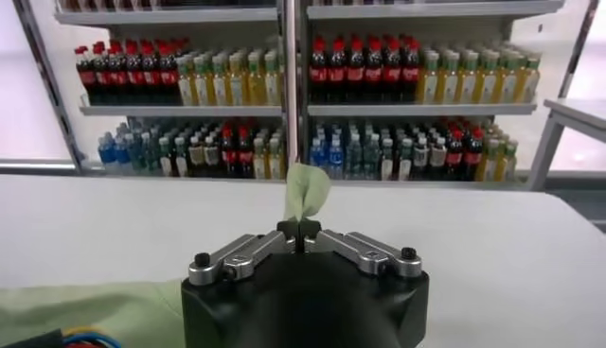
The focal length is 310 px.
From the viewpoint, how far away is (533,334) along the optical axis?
0.271 meters

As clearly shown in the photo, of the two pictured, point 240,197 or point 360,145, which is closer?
point 240,197

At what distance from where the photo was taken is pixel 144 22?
1196 millimetres

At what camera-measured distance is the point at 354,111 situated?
1238 millimetres

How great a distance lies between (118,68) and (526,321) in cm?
150.6

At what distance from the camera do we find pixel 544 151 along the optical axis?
1.070 metres

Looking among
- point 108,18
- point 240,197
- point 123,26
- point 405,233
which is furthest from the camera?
point 123,26

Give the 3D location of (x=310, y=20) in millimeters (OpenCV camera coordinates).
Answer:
(14, -643, 1277)

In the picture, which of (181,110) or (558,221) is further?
(181,110)

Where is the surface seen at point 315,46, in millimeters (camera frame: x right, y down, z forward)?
(35, -504, 1204)

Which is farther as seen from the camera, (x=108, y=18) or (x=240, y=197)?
(x=108, y=18)

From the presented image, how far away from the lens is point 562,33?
4.201ft

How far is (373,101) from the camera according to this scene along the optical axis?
1.260 meters

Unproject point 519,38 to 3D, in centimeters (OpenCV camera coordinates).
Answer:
(94.0, -61.6, 137.5)

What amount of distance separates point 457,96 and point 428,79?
0.456 feet

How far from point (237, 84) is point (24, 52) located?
162.3 cm

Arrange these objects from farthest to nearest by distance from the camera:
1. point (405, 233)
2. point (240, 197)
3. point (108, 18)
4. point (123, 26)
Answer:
point (123, 26)
point (108, 18)
point (240, 197)
point (405, 233)

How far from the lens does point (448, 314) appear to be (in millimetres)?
291

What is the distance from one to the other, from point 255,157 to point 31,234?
0.994 m

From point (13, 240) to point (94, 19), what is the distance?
1.150 meters

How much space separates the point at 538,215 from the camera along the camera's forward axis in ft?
1.410

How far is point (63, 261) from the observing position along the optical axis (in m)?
0.363

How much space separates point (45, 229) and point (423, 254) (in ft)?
1.612
